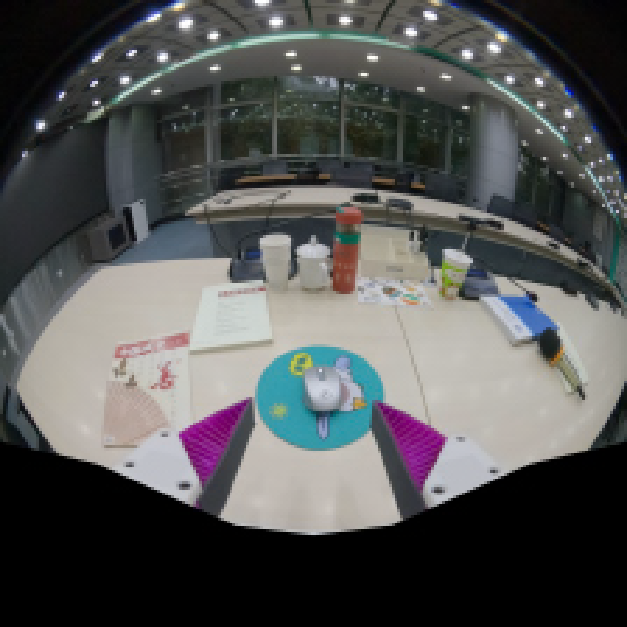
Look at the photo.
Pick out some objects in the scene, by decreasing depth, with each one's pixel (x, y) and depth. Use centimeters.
- sticker sheet: [370, 289], 67.6 cm
- white paper cup: [275, 270], 62.5 cm
- white lidded mug: [312, 258], 59.8 cm
- white lidded mug: [275, 250], 58.7 cm
- white paper cup: [275, 247], 58.1 cm
- green and white cup: [454, 264], 57.2 cm
- white paper document: [228, 314], 56.2 cm
- red bottle: [348, 219], 54.8 cm
- round teal mouse pad: [278, 396], 39.8 cm
- red and white booklet: [149, 382], 39.3 cm
- silver computer mouse: [323, 387], 37.3 cm

